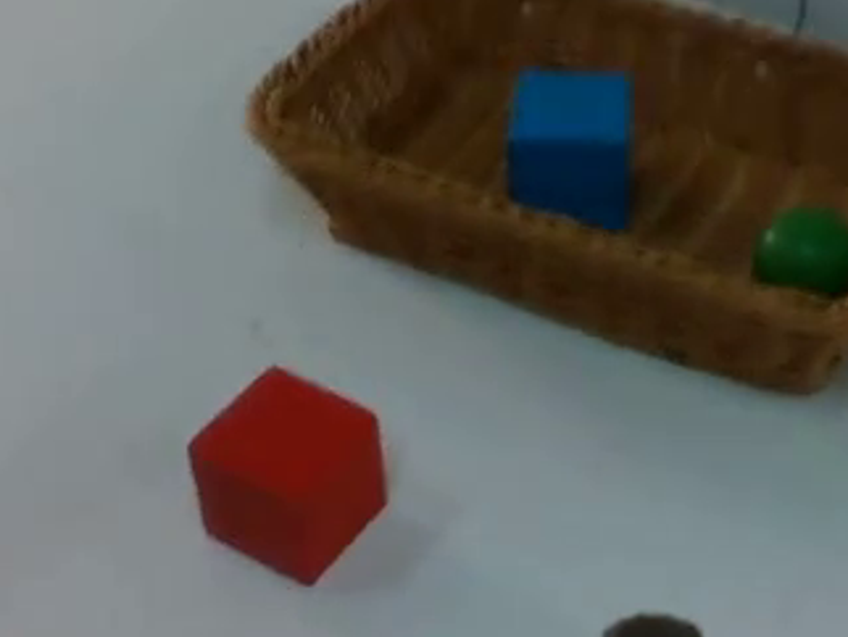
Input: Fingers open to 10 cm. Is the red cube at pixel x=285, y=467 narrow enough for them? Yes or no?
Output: yes
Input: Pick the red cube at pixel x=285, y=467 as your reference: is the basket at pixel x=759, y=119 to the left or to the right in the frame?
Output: right
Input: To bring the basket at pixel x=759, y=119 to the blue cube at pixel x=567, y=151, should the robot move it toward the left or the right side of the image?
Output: left
